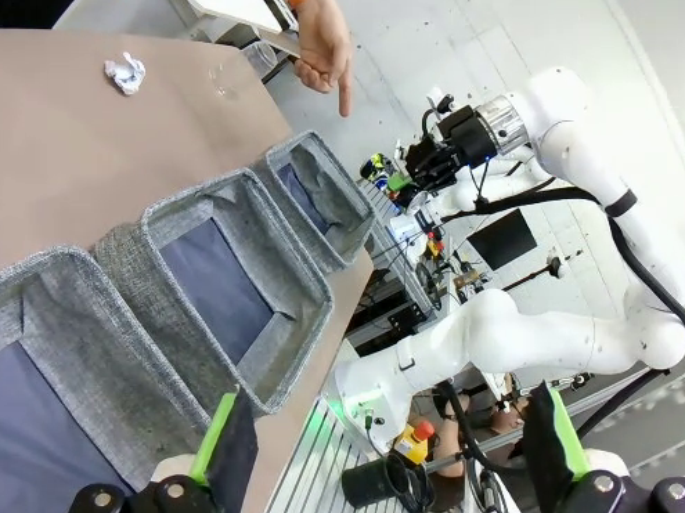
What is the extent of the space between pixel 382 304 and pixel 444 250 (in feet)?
1.567

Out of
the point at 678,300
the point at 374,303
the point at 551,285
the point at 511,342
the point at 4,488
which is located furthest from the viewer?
the point at 551,285

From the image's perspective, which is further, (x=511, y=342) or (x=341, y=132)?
(x=341, y=132)

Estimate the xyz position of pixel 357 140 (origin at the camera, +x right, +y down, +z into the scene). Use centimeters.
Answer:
(10.9, -85.8, 363.6)

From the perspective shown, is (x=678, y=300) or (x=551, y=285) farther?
(x=551, y=285)

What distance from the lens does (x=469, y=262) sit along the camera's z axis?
2957mm

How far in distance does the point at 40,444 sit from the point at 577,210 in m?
3.638

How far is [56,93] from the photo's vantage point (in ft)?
1.574

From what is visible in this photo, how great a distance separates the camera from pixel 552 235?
3455mm

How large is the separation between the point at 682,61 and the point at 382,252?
221.8 cm

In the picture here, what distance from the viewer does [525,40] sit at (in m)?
3.123

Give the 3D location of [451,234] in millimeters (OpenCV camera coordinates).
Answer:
(640, -132, 2894)

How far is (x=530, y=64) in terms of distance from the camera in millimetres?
3163

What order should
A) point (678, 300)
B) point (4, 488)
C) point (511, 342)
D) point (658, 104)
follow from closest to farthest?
point (4, 488) < point (678, 300) < point (511, 342) < point (658, 104)

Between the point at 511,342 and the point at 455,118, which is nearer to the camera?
the point at 455,118

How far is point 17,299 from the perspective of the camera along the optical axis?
32.4 cm

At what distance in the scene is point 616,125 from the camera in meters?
3.109

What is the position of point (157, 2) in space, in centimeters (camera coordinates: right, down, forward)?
(-52.5, -71.6, 122.2)

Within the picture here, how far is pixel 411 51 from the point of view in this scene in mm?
3357

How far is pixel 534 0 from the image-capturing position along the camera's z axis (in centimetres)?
301.4

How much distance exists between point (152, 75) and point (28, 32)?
0.775 feet

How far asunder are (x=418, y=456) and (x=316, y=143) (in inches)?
28.05

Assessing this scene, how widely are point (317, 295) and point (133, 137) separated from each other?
1.054 feet
